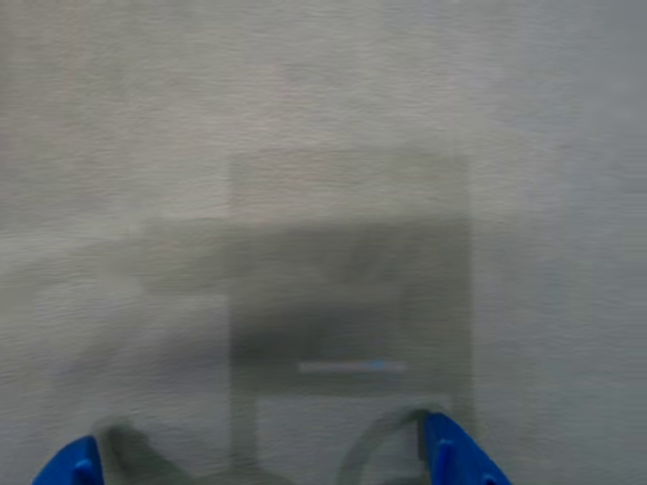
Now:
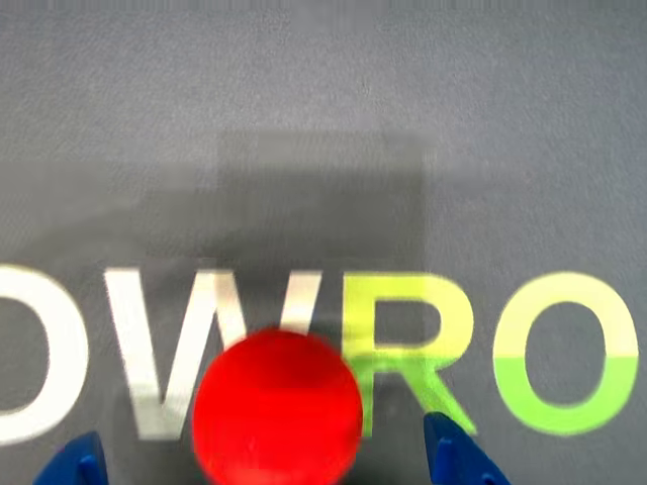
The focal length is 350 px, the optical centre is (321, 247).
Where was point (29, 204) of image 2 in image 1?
out of view
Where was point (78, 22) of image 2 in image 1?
out of view
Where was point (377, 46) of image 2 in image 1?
out of view
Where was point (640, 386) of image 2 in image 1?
out of view
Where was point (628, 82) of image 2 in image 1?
out of view
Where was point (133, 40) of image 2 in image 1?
out of view
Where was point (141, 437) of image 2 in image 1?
out of view
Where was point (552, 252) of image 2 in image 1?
out of view
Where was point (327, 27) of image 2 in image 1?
out of view
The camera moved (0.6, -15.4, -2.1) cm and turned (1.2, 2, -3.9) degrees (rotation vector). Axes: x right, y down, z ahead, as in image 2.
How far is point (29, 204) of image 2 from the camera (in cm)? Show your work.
In image 1: out of view, so can't triangulate
Depth by eye ≈ 8.8 cm
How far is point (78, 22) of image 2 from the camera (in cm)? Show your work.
In image 1: out of view, so can't triangulate
Depth by eye ≈ 8.9 cm
